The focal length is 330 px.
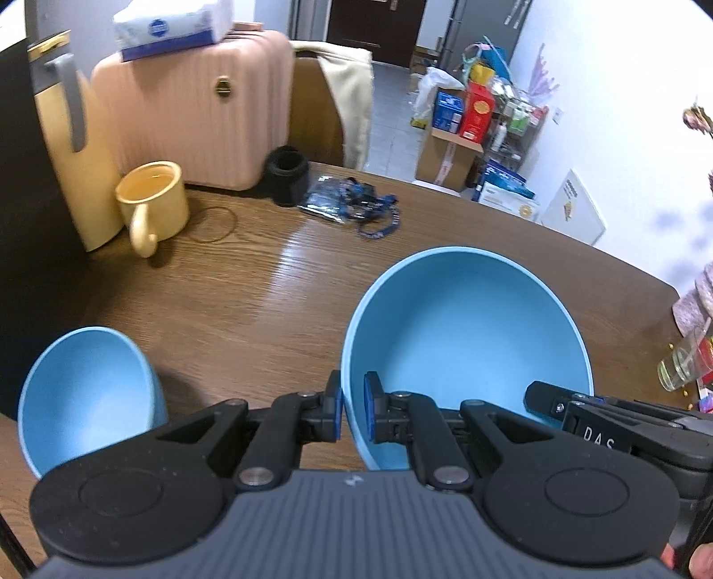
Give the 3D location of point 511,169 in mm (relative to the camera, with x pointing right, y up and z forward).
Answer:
(986, 812, 1843)

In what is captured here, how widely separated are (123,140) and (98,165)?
11.6 cm

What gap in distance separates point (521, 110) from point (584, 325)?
1.592 metres

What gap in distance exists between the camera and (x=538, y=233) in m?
0.553

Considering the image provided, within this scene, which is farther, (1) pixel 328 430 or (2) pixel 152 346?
(2) pixel 152 346

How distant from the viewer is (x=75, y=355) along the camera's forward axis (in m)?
0.215

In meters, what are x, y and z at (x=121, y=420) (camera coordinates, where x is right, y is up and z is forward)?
(-0.217, -0.114, 0.237)

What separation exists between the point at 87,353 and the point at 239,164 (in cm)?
31.9

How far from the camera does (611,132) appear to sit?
92.1 cm

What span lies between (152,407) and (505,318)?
0.255m

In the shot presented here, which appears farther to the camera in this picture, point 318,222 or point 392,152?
point 392,152

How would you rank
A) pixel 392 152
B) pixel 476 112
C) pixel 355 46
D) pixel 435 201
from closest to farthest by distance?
pixel 435 201
pixel 476 112
pixel 392 152
pixel 355 46

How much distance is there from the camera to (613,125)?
900mm

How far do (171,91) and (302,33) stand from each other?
384.8 cm

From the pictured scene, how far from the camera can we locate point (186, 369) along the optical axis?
1.016 feet

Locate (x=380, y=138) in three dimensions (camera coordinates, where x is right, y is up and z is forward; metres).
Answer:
(0.179, 1.146, 2.215)

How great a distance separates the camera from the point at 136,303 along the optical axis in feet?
1.123

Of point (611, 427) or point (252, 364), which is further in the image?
point (252, 364)

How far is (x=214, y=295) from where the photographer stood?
368mm

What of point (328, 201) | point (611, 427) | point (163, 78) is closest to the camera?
point (611, 427)

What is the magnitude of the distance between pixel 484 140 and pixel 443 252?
1.885 m

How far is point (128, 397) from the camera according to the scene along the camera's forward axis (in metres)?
0.242

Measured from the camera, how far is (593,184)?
1.061 meters
